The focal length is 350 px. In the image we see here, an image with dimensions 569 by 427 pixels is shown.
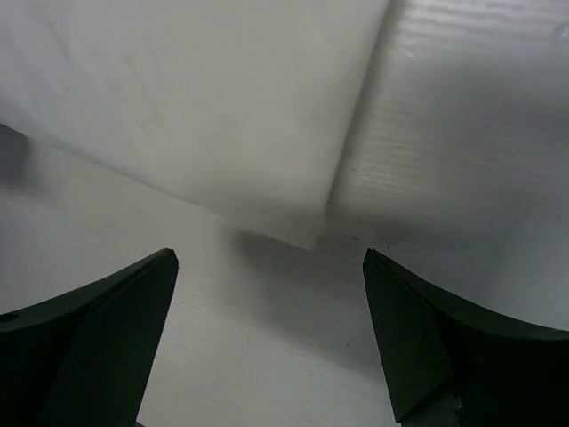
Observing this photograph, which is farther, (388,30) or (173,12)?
(173,12)

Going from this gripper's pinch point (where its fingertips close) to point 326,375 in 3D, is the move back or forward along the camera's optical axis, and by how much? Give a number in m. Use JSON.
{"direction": "forward", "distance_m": 0.043}

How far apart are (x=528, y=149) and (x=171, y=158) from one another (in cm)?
15.3

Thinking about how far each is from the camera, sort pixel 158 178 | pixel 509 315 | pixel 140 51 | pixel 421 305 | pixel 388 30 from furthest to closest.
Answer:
pixel 158 178
pixel 140 51
pixel 509 315
pixel 388 30
pixel 421 305

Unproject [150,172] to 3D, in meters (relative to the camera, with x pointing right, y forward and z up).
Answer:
(-0.073, 0.188, 0.025)

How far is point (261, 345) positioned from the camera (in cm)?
20.5

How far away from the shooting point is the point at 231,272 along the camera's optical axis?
0.19 meters

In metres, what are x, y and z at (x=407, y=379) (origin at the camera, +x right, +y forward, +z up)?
(0.035, 0.099, -0.046)

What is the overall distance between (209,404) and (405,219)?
20.7 cm

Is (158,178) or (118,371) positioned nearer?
(118,371)

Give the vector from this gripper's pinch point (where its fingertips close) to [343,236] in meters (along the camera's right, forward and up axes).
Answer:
(0.032, 0.005, 0.009)

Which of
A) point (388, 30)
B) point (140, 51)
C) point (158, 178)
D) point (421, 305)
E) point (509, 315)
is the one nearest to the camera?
point (421, 305)

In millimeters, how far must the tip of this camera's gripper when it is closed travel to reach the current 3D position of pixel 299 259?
25

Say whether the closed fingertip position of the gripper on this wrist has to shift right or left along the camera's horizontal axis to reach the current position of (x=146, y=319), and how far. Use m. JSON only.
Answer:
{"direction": "left", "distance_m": 0.041}

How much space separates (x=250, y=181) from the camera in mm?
164

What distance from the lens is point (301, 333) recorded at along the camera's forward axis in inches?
7.40

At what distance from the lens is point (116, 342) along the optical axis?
0.10 metres

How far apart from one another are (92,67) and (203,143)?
0.243 ft

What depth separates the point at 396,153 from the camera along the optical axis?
0.13 m

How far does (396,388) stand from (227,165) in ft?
0.38

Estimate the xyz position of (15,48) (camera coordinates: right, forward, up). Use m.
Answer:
(-0.152, 0.195, 0.096)

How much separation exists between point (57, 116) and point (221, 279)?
0.447 ft

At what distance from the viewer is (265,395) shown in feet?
0.73

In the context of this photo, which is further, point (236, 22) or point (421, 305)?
point (236, 22)

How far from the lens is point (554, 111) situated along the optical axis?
10.7 centimetres

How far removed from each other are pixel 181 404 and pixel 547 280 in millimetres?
260

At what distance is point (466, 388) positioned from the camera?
6.8 centimetres
